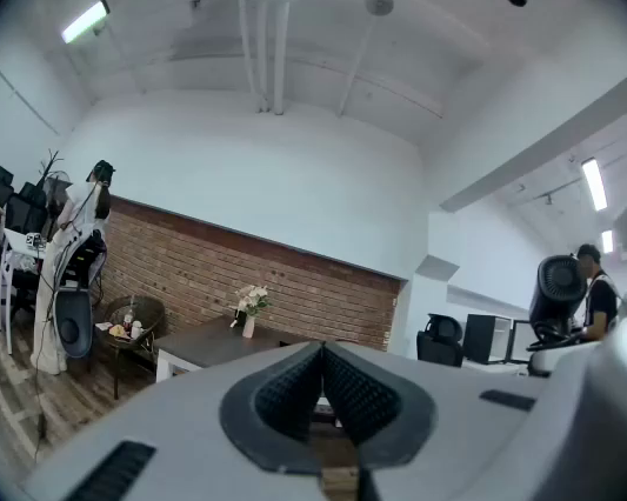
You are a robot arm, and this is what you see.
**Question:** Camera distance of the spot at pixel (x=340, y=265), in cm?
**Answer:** approximately 150.6 cm

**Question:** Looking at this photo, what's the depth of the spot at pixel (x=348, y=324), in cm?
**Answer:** approximately 140.8 cm

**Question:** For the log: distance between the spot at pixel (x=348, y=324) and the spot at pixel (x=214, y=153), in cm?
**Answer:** approximately 195.1 cm

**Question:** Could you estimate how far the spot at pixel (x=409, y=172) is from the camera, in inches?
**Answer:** approximately 66.2 in

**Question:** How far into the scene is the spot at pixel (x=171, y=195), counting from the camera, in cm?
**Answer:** approximately 128.0 cm

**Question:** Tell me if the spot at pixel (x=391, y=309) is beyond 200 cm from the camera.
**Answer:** no

